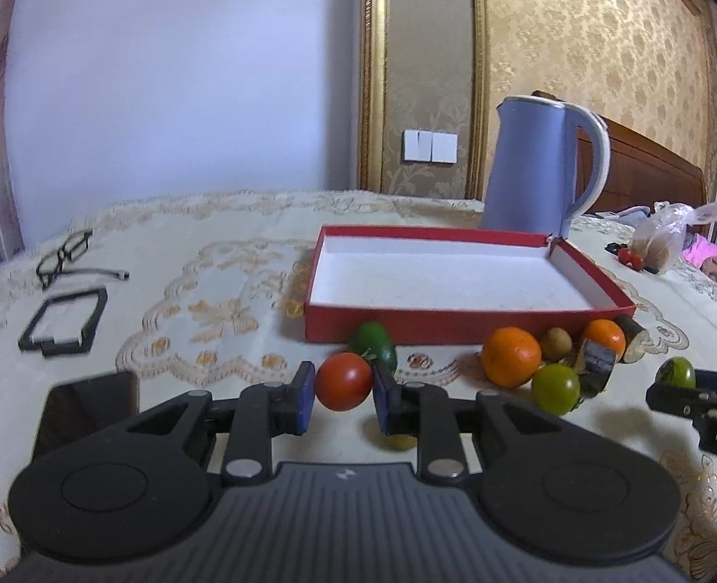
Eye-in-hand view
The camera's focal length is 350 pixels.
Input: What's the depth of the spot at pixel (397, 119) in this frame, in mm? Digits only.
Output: 881
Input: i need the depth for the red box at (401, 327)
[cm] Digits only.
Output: 24.9
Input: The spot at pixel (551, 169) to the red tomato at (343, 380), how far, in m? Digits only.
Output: 0.453
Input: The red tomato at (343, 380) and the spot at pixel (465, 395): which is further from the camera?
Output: spot at pixel (465, 395)
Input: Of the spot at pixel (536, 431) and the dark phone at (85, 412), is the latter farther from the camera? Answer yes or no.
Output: Yes.
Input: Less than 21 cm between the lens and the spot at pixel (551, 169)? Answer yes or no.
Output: No.
